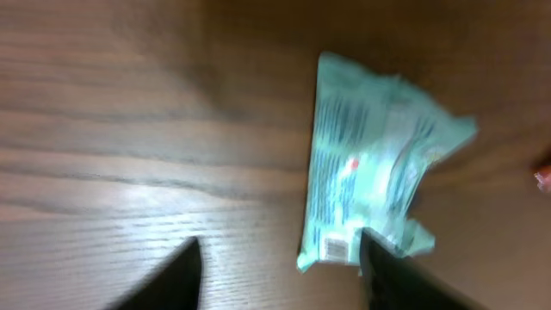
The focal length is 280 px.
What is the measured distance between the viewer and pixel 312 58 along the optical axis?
0.468 feet

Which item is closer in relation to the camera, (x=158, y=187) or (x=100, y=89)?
(x=100, y=89)

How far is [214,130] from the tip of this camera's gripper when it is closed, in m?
0.07

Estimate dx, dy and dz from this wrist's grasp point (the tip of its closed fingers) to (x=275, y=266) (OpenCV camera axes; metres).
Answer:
(0.002, 0.039, 0.087)

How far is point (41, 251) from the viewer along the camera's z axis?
142 mm

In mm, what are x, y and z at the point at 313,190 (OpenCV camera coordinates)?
(24, 22, 167)

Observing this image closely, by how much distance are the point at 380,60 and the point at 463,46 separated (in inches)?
2.16

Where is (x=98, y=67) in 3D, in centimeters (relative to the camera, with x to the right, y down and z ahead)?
(-7.6, -3.8, 12.1)

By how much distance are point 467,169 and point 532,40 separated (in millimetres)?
87

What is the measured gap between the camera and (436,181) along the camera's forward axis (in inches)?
7.50

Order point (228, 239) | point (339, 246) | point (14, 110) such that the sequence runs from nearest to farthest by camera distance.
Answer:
point (14, 110) → point (228, 239) → point (339, 246)

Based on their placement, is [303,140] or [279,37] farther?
[303,140]

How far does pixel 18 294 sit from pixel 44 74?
0.12 metres

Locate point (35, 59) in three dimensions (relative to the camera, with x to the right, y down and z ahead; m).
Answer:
(-0.099, -0.039, 0.115)

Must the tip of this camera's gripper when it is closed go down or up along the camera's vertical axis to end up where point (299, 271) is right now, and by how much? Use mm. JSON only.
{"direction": "down", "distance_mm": 45}

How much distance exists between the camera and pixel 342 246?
187mm

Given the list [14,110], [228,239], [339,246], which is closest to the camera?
[14,110]

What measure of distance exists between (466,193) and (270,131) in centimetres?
15.6

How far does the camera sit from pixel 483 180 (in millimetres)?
201

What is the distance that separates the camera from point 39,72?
0.12m

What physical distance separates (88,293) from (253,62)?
0.16 m

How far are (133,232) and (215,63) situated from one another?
10.0 centimetres

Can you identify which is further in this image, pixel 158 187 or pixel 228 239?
pixel 228 239

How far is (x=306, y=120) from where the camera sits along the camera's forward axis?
153mm

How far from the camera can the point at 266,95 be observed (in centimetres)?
14.3

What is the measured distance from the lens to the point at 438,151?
0.18 m

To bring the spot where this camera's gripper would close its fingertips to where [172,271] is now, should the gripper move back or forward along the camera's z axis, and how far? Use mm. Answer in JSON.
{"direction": "back", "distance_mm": 29}
